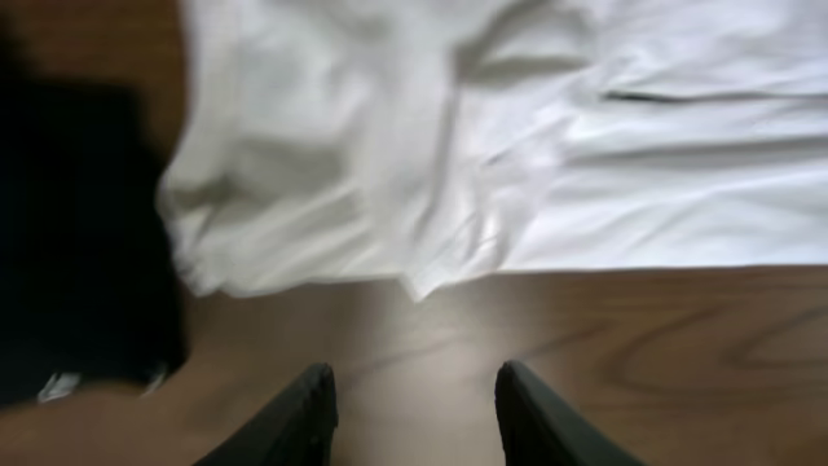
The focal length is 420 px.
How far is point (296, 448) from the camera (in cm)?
6.8
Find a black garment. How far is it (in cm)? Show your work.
Location: (65, 233)
Endpoints: (93, 84), (93, 382)
Size in the image = 382 − 84 = 298 px
Physical size ≈ 16.2 cm
Depth = focal length × physical size ÷ size in the image = 420 × 16.2 ÷ 298 = 22.8 cm
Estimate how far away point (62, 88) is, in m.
0.224
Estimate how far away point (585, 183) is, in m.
0.263
